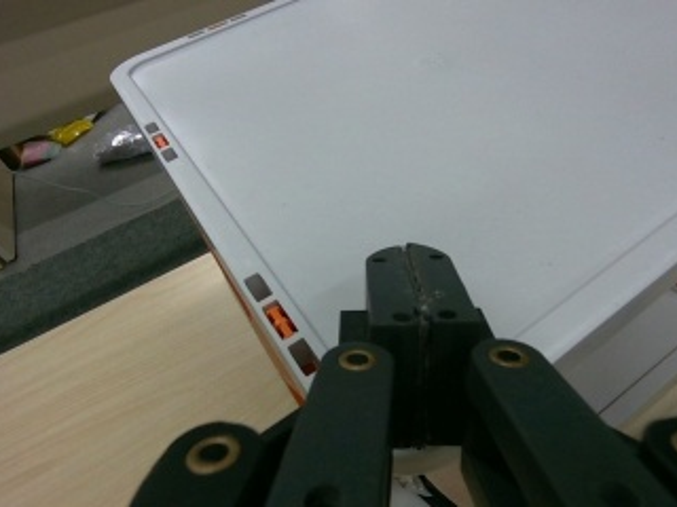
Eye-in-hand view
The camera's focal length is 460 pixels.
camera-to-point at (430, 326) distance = 8 centimeters
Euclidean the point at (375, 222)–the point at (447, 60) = 10 centimeters
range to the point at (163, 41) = 134 centimeters
